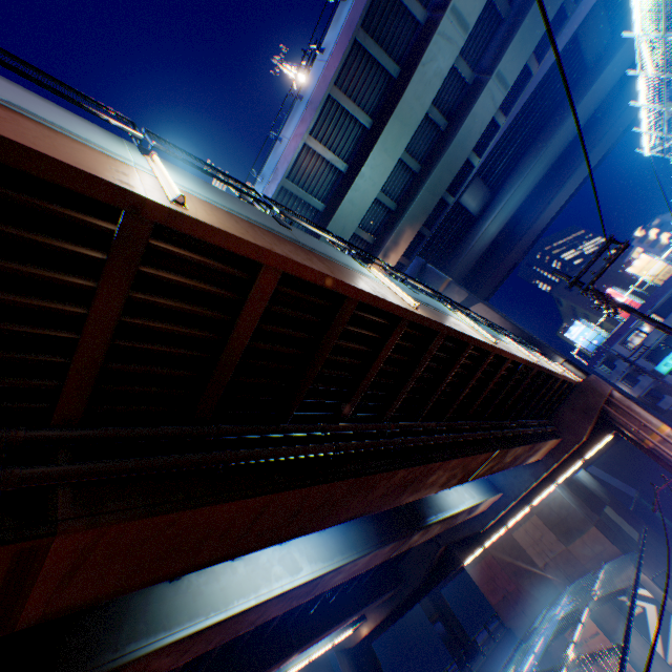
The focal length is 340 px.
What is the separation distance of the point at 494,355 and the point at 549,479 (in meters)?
16.1

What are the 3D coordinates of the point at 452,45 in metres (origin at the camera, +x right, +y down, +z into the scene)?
(6.31, -15.80, 18.28)

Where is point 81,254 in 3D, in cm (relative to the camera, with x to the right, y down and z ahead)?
(-280, -89, 369)

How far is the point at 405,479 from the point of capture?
933cm

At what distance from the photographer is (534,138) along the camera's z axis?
29.9m

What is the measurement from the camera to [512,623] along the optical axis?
98.0 ft

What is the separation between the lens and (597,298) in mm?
9656

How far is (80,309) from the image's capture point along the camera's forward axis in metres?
4.01

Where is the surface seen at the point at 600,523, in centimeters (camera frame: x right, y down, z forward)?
(2242, 1592, 2853)

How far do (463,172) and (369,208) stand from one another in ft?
30.3

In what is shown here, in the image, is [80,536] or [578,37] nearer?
[80,536]

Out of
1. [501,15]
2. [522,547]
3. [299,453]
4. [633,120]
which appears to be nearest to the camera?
[299,453]

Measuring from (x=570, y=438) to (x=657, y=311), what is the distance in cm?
3706

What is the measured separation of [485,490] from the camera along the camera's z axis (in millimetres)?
22047

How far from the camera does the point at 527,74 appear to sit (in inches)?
956

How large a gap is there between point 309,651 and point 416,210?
3257cm

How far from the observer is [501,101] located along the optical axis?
22.2 m

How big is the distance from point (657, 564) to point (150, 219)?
43040mm

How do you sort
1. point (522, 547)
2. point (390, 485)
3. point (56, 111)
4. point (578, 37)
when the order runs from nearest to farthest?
point (56, 111) < point (390, 485) < point (578, 37) < point (522, 547)

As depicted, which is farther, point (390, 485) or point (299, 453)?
point (390, 485)

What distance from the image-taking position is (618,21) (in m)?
26.9

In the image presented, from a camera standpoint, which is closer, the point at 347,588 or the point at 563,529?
the point at 347,588

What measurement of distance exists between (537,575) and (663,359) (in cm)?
3241
